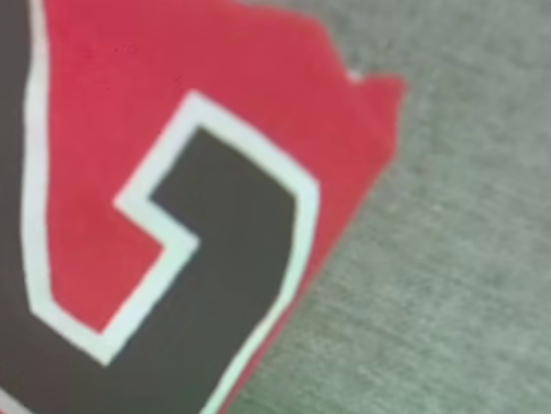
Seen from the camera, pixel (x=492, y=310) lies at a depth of 100mm.
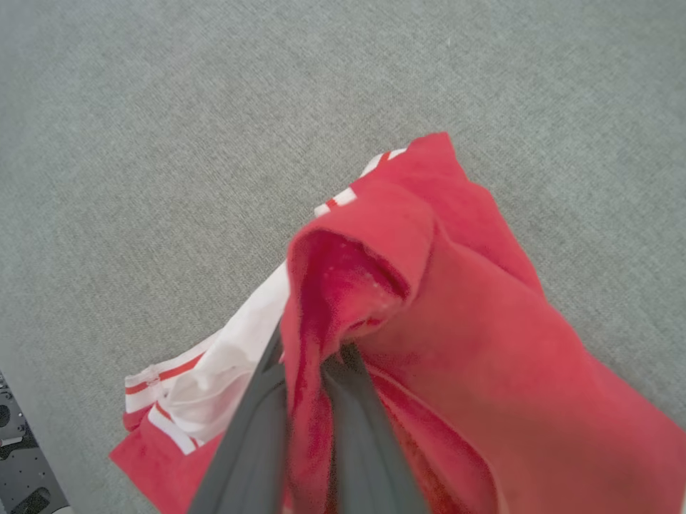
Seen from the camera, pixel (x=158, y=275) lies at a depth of 159mm.
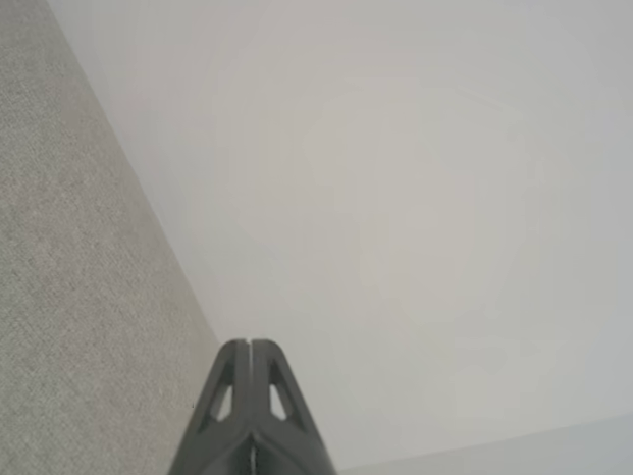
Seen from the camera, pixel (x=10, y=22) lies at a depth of 251mm.
